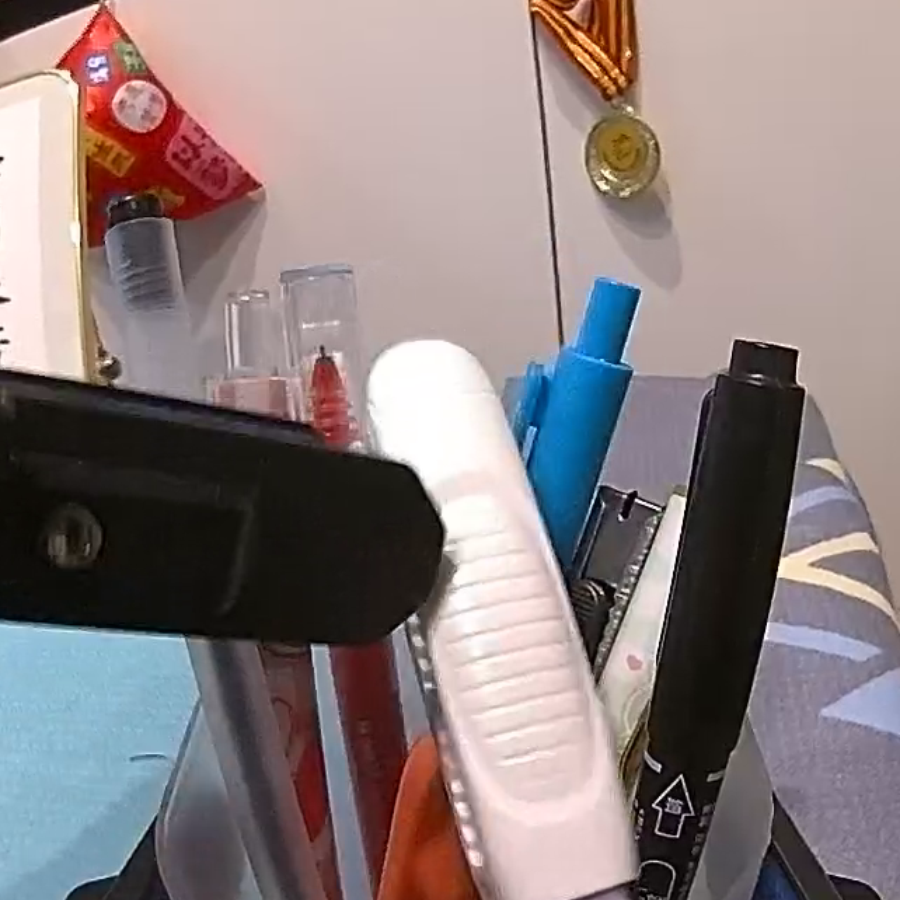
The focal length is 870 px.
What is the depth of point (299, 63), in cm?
56.5
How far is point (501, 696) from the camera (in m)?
0.09
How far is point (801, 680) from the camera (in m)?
0.24
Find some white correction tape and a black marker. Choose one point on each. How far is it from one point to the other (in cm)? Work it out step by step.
White correction tape: pixel (505, 624), depth ≈ 8.7 cm
Black marker: pixel (722, 596), depth ≈ 8.9 cm
Difference across the image ≈ 2.3 cm
Depth difference = 8.9 - 8.7 = 0.2 cm
Total distance = √(difference across the image² + depth difference²) = √(2.3² + 0.2²) = 2.3 cm
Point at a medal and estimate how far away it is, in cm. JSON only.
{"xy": [620, 154], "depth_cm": 54.1}
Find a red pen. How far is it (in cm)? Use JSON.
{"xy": [369, 733], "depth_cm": 10.8}
